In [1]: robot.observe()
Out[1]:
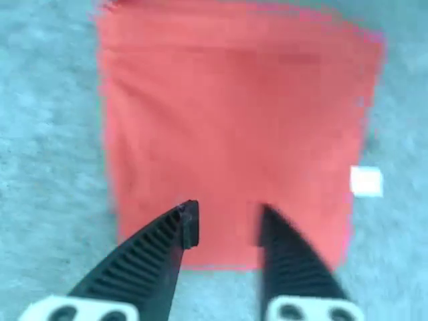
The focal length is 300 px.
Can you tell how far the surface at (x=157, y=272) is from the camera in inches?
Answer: 3.6
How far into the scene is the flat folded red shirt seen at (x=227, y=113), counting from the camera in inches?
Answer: 7.5
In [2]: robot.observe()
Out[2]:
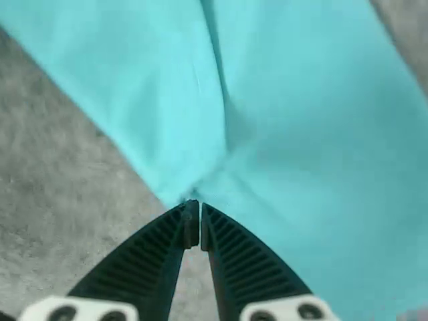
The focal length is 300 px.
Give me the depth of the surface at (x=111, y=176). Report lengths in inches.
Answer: 7.1
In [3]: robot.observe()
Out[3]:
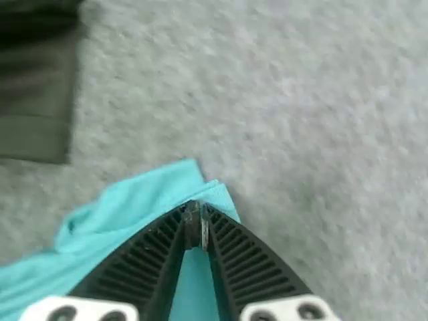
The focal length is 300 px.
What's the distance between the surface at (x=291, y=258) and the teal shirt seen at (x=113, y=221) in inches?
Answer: 3.6
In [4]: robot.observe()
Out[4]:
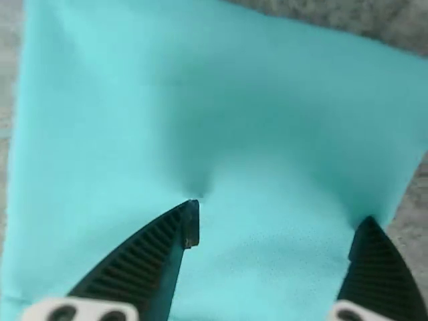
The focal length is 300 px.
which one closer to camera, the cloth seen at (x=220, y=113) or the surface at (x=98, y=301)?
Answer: surface at (x=98, y=301)
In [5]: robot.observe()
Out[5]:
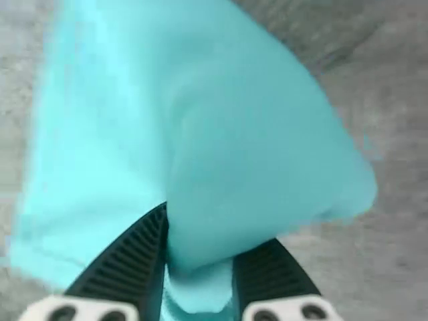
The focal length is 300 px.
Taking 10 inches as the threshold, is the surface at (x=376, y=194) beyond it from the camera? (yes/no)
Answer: No.
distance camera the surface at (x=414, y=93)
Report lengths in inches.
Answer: 5.8
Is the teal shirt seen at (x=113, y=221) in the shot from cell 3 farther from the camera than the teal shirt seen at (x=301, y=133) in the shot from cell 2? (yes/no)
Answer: No.
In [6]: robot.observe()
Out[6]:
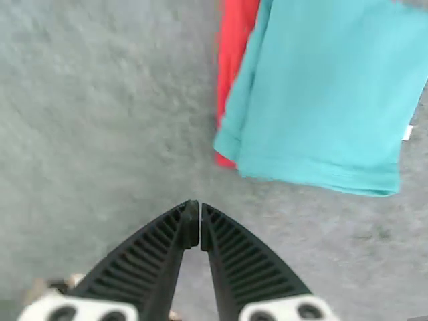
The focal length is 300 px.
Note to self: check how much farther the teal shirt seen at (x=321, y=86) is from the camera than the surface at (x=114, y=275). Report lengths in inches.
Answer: 6.2
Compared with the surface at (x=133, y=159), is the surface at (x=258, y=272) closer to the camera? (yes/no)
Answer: Yes.
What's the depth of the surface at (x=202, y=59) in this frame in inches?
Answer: 10.2
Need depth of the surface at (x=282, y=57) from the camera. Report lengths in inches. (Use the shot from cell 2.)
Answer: 5.8
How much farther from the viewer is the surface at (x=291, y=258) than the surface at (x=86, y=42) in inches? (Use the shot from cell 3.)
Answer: 0.9
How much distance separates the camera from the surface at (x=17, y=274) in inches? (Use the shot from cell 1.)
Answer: 8.5
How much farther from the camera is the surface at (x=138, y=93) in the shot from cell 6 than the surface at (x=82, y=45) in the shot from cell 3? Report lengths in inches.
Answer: 4.7
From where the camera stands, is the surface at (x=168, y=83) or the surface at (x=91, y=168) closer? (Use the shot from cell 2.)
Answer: surface at (x=168, y=83)
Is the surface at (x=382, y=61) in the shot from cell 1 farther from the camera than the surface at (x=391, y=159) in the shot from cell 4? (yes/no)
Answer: Yes.
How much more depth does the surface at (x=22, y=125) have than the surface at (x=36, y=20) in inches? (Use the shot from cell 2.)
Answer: 1.0
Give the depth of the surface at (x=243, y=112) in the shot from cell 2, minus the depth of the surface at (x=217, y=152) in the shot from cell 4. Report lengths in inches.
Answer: 0.9
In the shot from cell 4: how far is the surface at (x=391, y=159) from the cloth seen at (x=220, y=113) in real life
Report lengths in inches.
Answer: 3.0
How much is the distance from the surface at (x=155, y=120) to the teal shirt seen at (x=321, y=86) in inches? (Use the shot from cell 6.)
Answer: 5.5
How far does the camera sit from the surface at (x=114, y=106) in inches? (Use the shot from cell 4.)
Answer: 5.4
